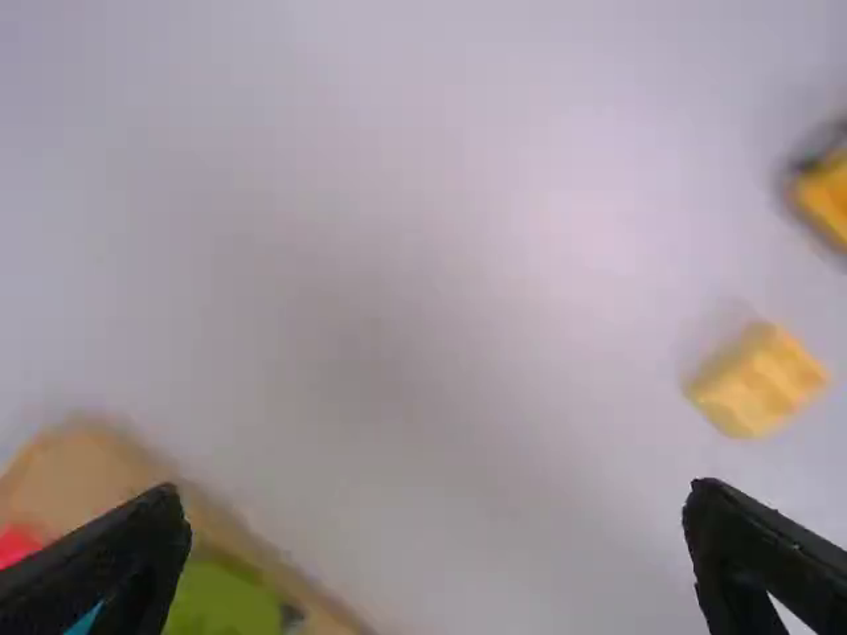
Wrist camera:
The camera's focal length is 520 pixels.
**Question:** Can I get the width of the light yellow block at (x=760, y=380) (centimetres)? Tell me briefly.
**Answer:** The light yellow block at (x=760, y=380) measures 5.3 cm across.

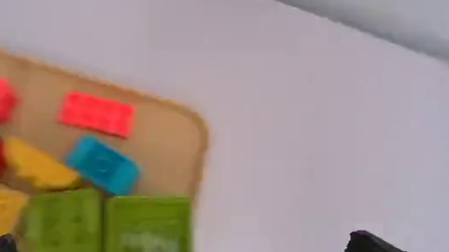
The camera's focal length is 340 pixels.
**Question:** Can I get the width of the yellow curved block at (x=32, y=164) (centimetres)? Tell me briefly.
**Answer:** The yellow curved block at (x=32, y=164) measures 2.6 cm across.

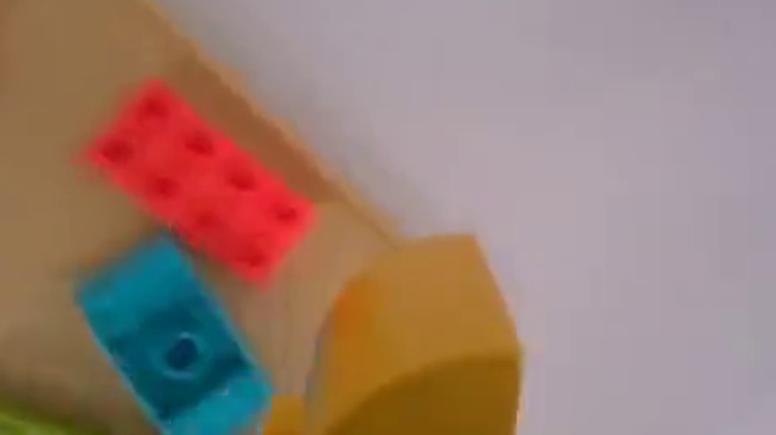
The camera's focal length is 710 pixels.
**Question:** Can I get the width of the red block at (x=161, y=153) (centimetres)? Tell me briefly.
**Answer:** The red block at (x=161, y=153) measures 3.1 cm across.

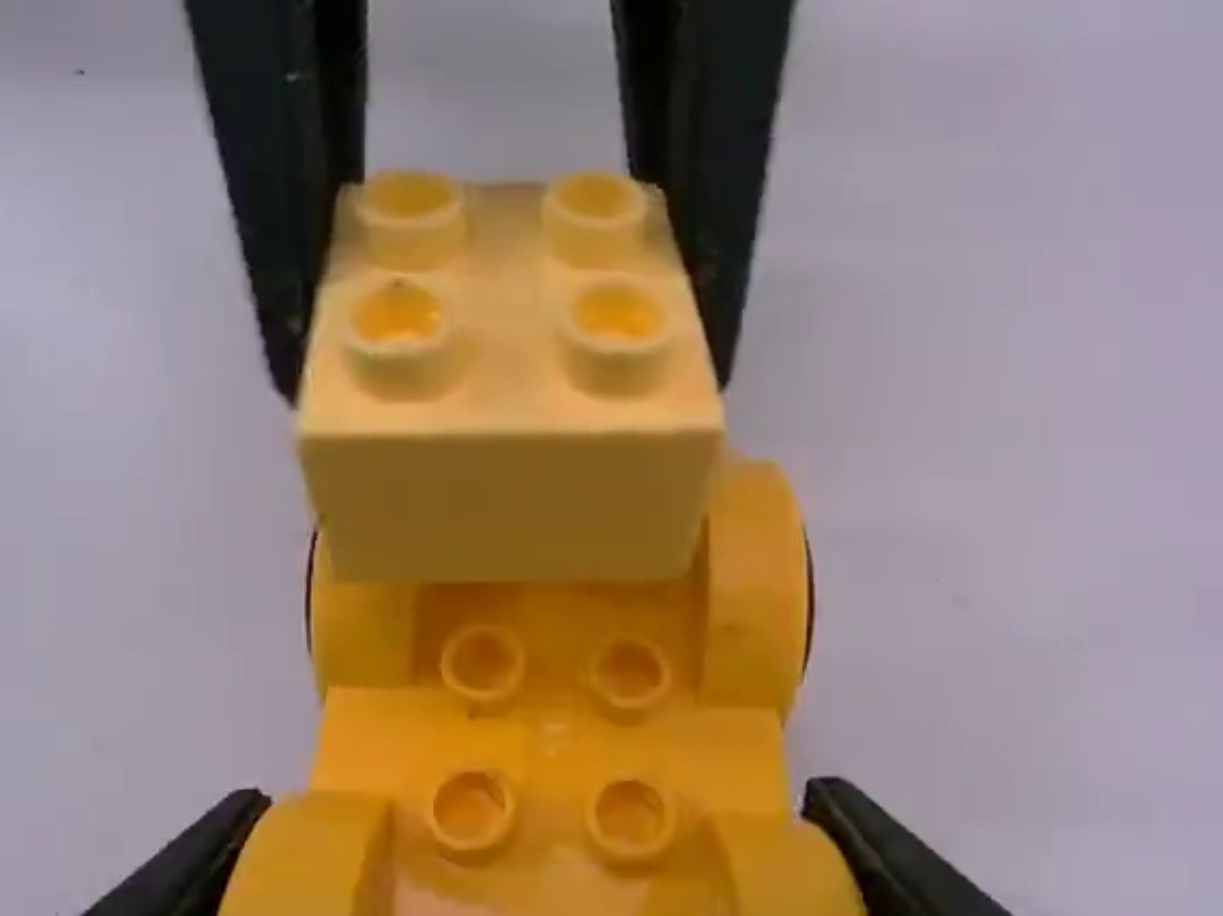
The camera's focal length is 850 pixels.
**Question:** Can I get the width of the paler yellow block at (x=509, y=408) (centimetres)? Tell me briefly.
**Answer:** The paler yellow block at (x=509, y=408) measures 3.1 cm across.

